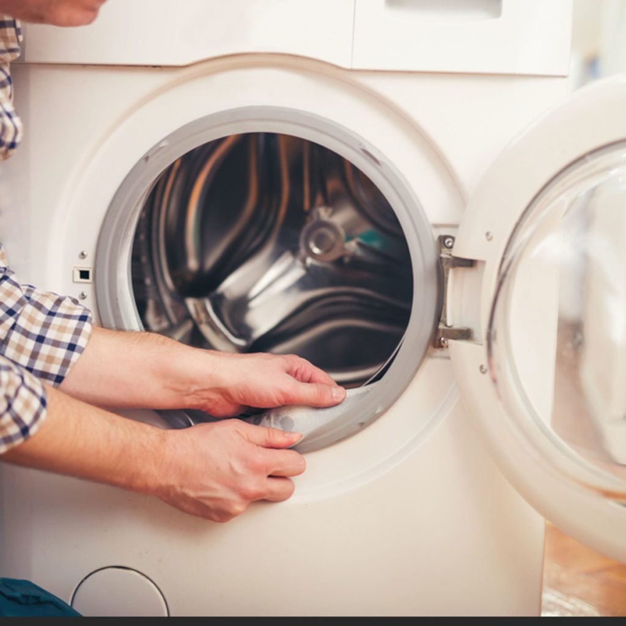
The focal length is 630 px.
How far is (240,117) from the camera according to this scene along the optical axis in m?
0.74

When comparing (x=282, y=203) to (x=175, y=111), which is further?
(x=282, y=203)

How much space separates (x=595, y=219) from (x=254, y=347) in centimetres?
54

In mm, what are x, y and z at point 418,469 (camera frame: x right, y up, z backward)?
(121, -179, -724)

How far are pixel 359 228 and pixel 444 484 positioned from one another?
18.6 inches

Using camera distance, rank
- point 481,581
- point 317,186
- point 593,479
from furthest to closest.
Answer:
point 317,186, point 481,581, point 593,479

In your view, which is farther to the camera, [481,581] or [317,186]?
[317,186]

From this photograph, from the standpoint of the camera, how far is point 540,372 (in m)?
0.67

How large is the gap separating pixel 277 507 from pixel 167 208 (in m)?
0.47

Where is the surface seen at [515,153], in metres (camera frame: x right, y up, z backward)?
(0.21, 0.16, -0.64)

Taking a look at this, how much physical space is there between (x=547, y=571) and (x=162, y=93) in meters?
0.95

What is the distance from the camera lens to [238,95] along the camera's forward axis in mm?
754

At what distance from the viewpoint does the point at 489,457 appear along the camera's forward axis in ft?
2.36

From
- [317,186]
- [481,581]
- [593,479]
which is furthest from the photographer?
[317,186]

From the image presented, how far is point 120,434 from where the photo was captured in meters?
0.66

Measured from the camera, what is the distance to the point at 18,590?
2.32 ft

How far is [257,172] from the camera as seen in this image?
1.04 meters

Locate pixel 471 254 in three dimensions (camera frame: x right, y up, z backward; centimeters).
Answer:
(17, 6, -67)

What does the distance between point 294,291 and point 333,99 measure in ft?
1.30

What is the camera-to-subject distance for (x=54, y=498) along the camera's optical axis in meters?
0.79

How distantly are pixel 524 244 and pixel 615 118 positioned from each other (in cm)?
14

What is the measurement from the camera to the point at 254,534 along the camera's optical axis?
75 cm

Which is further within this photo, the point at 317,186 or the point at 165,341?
the point at 317,186
